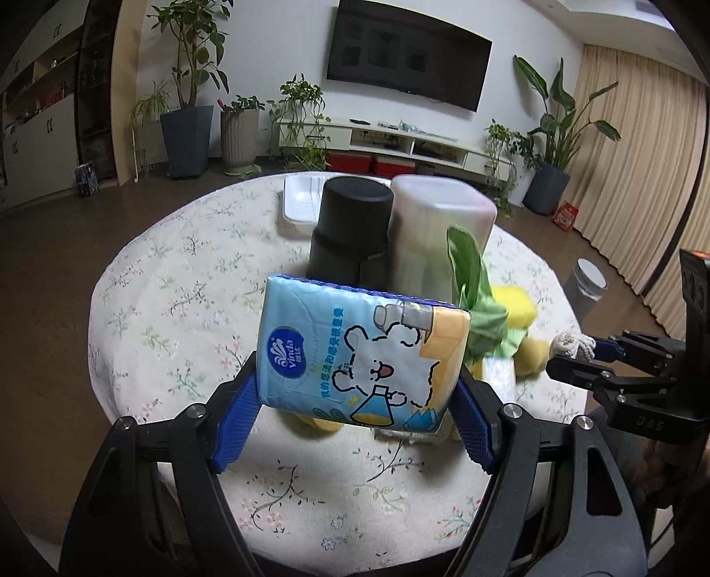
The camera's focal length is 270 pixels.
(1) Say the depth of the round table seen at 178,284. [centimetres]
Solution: 26.4
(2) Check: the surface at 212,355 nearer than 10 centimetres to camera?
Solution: no
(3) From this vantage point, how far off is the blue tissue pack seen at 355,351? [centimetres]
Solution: 9.0
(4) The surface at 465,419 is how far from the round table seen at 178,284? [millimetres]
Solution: 302
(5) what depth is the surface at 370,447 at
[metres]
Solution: 0.173
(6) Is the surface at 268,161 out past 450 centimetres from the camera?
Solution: no
